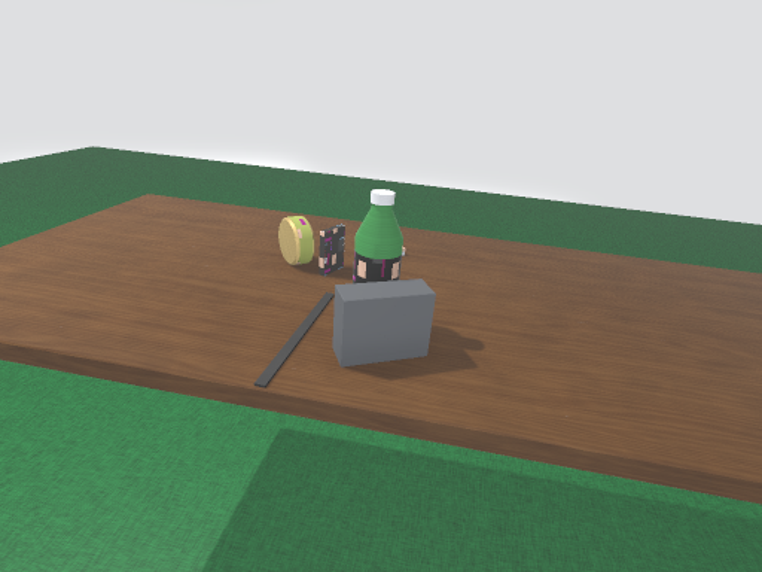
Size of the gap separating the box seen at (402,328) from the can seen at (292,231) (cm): 24.4
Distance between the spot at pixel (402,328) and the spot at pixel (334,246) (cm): 28.0
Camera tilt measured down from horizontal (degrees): 25
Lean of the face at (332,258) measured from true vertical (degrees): 0
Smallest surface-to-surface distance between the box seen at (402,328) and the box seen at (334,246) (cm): 22.0
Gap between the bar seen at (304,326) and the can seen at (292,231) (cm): 9.9
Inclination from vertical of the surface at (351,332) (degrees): 0
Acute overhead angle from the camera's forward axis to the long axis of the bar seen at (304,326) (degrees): 11
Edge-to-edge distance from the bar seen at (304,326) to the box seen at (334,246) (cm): 6.7
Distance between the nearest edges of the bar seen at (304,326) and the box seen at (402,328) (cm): 4.5
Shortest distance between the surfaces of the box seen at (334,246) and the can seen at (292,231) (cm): 2.0
